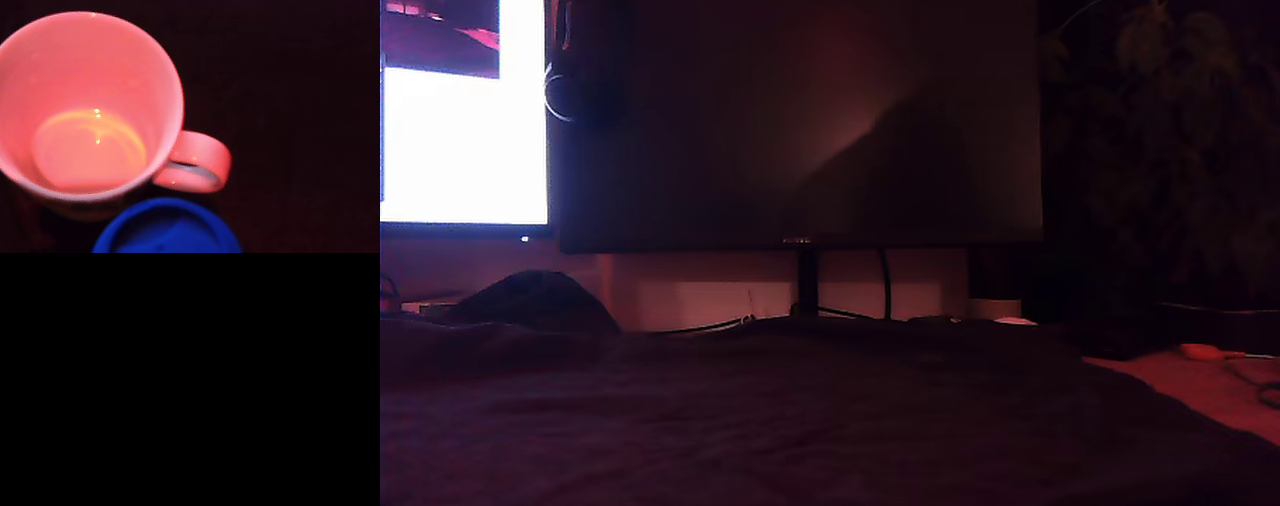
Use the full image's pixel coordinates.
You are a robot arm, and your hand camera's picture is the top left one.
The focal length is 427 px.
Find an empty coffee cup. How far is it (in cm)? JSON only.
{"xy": [79, 106], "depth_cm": 23.4}
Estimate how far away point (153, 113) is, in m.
0.211
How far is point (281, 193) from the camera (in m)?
0.258
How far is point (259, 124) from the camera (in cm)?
26.9
